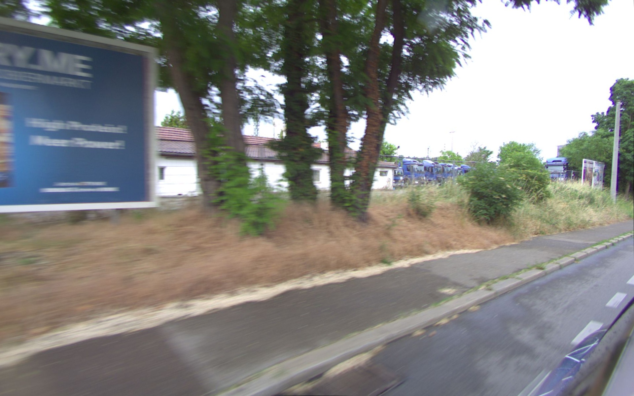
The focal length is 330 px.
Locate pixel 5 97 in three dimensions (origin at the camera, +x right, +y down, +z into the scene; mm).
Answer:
(-4635, -1407, 4940)

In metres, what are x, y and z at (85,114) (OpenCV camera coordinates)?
(-3.80, -1.29, 5.48)

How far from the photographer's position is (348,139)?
7.24 meters

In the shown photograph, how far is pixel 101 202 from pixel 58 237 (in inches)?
40.1

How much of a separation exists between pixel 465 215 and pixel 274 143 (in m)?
6.22

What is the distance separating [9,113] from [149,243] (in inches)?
117

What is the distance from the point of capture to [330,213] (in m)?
7.16

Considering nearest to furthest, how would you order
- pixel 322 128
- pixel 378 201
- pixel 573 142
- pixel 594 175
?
pixel 322 128 → pixel 378 201 → pixel 594 175 → pixel 573 142

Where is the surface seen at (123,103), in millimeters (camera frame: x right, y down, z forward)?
(-3327, -1531, 5753)

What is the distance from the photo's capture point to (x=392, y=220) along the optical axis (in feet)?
25.9

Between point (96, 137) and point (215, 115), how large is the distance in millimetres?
2127

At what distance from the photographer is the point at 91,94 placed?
5521 millimetres

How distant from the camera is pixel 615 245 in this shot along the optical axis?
10.7 m

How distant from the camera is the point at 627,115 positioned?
107ft

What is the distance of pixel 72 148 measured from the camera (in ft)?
17.7

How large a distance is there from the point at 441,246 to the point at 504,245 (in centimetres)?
256

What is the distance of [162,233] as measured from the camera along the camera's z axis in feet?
16.8

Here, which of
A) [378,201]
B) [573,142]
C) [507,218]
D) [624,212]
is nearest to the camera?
[378,201]

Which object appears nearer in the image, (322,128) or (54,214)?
(54,214)

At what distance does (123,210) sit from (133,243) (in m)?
2.66

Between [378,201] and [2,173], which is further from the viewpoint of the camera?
[378,201]

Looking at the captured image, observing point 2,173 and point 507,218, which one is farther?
point 507,218

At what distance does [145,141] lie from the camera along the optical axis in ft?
19.6
